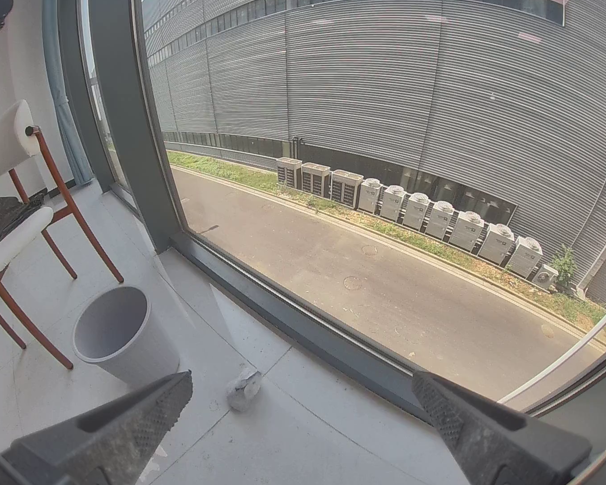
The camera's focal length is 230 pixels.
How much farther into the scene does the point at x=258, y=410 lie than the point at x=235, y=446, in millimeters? 103 millimetres
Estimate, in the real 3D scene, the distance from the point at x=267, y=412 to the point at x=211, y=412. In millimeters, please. 198 millimetres
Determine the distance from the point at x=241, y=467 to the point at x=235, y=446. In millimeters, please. 72 millimetres
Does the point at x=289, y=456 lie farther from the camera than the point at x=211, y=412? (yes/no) No
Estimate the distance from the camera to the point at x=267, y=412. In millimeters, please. 664 millimetres
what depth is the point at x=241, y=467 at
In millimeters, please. 515 millimetres
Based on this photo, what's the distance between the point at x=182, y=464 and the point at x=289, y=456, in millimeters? 356 millimetres
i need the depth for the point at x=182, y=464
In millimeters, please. 496 millimetres
